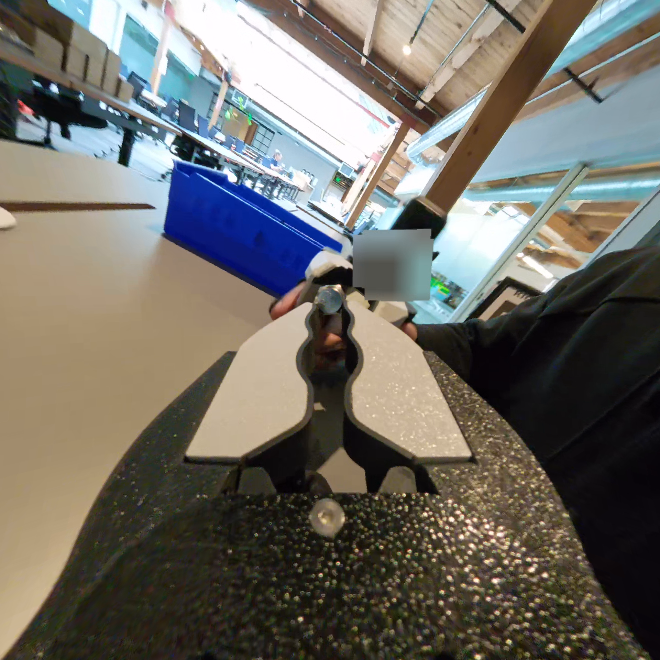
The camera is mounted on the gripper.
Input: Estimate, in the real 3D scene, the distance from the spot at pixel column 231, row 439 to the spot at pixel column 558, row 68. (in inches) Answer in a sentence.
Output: The distance of the spot at pixel column 231, row 439 from the spot at pixel column 558, row 68 is about 132 in.
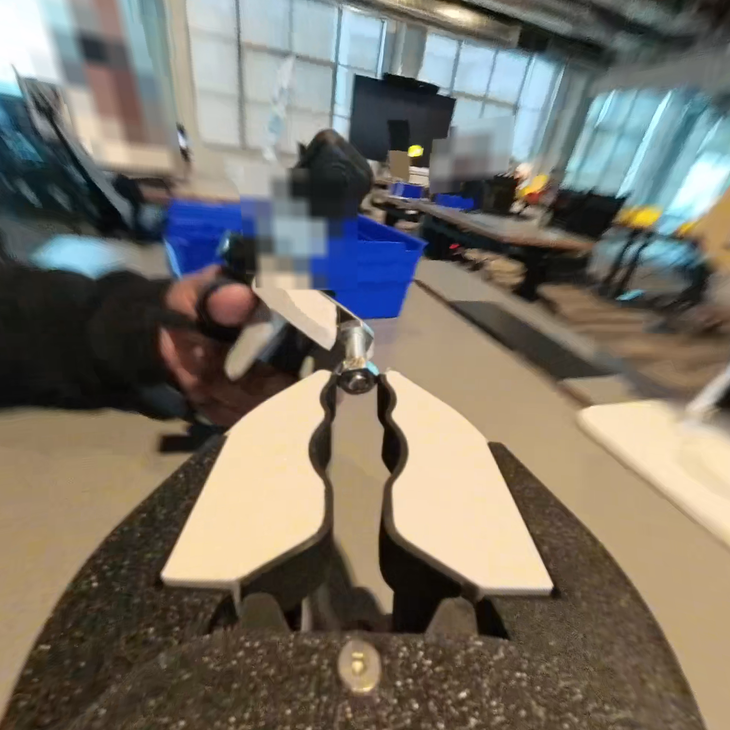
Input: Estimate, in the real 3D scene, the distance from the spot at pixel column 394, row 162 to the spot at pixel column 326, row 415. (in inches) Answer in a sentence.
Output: The distance of the spot at pixel column 394, row 162 from the spot at pixel column 326, row 415 is about 159 in.
